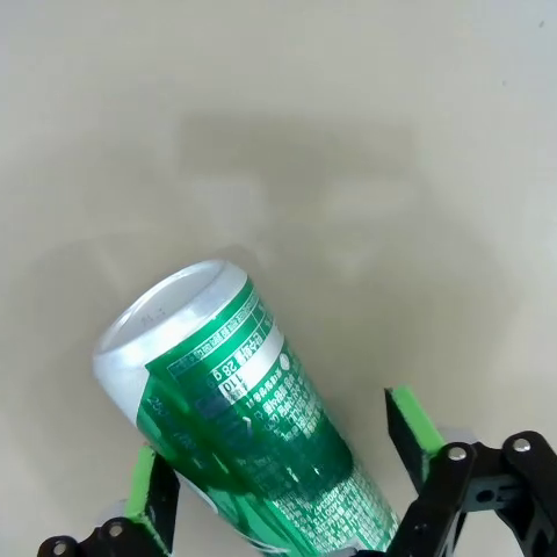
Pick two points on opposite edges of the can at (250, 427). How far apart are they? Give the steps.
True span ≈ 4.1 cm
Opposite edges: (179, 472), (313, 389)
Apparent span = √((313 - 179)² + (472 - 389)²) = 158 px
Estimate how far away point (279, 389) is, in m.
0.097
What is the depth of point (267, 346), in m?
0.098
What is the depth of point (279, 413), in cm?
9.7
